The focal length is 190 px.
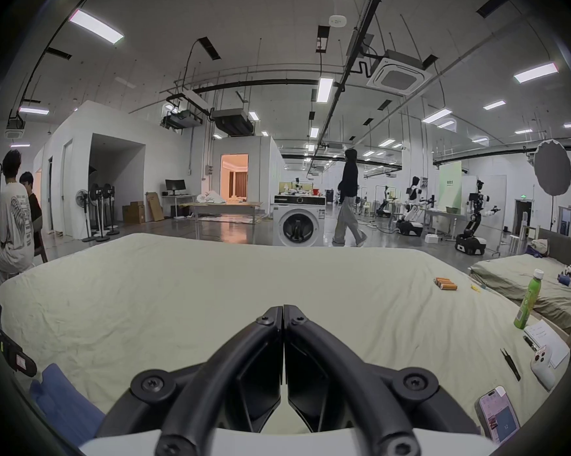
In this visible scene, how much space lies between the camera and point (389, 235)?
4144mm

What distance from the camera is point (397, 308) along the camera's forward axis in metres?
0.427

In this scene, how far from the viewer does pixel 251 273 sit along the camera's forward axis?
0.662 m

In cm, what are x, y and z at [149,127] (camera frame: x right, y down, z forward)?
(-406.8, -298.5, 404.8)

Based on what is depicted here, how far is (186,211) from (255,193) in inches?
103.52

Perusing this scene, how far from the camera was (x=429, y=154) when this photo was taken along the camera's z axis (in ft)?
17.364

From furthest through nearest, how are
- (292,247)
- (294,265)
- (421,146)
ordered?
(421,146), (292,247), (294,265)

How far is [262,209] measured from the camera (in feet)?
22.782

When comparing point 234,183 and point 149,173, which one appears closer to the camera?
point 149,173

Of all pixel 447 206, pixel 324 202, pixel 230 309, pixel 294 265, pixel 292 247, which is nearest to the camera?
pixel 230 309

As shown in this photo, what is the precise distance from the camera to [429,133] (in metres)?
5.130

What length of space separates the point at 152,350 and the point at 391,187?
8.574 meters

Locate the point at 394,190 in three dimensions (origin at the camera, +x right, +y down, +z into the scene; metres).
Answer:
(4.758, -1.650, 7.176)

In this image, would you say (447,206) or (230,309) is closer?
(230,309)

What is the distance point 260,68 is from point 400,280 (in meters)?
6.413

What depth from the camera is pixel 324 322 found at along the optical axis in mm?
401

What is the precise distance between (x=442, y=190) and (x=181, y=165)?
859.7 cm

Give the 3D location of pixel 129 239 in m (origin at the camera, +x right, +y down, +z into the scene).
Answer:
(-0.993, 0.074, 0.914)

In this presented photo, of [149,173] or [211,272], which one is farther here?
[149,173]

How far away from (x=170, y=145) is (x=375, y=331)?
275.12 inches

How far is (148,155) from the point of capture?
167.85 inches

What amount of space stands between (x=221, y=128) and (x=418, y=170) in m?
7.213

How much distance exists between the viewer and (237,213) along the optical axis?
6.846 feet
